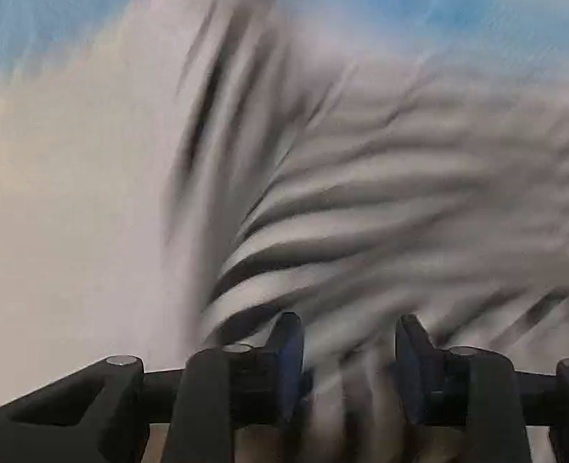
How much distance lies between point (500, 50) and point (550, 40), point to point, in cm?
4.6

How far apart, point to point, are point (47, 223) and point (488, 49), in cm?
26.4

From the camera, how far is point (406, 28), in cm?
28.4

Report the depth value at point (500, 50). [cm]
29.0

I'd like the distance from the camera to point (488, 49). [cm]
28.9

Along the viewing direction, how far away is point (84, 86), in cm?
24.7

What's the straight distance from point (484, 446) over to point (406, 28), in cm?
26.7

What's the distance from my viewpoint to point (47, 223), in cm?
22.0

